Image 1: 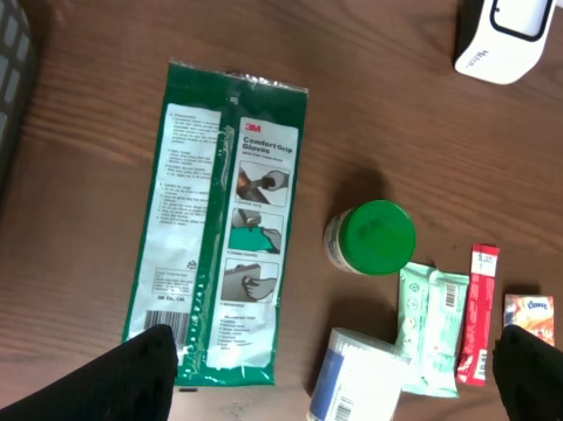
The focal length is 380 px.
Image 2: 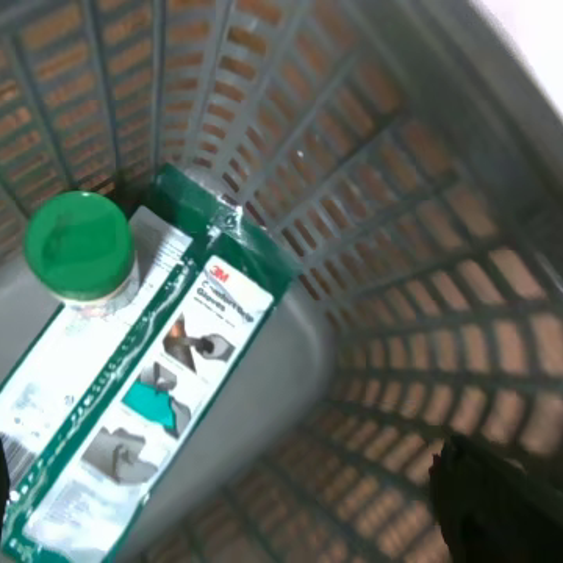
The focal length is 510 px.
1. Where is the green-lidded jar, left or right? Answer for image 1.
right
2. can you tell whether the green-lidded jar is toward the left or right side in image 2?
left
